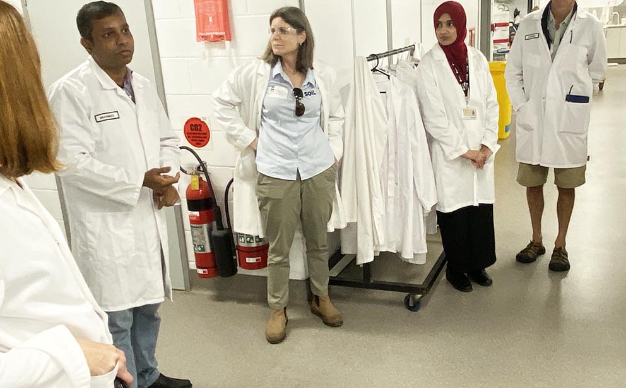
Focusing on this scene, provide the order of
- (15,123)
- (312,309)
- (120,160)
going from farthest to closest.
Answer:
(312,309) → (120,160) → (15,123)

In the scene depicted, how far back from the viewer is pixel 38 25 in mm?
3584

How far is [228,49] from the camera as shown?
3.31 meters

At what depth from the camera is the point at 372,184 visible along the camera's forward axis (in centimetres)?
317

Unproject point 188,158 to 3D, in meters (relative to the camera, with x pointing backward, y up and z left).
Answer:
(-3.59, 0.21, 0.72)

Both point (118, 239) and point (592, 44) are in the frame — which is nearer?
point (118, 239)

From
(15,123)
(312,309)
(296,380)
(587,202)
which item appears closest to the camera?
(15,123)

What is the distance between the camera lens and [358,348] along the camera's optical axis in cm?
293

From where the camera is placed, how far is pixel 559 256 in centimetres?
364

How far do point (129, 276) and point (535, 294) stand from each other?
2.24m

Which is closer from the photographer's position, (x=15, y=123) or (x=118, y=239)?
(x=15, y=123)

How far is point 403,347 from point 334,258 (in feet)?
3.49

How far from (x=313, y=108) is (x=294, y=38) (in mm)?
337

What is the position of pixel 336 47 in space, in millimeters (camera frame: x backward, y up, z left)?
(-3689, 891, -148)

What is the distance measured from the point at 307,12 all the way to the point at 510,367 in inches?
83.1

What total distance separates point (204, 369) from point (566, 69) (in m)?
2.57

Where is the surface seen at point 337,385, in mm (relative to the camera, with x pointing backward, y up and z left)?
(-2632, -843, -111)

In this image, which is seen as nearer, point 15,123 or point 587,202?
point 15,123

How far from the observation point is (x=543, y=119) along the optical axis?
355cm

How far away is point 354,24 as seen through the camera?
394 cm

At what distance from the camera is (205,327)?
10.7ft

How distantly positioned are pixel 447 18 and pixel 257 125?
3.78ft

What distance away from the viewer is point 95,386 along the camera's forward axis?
119cm
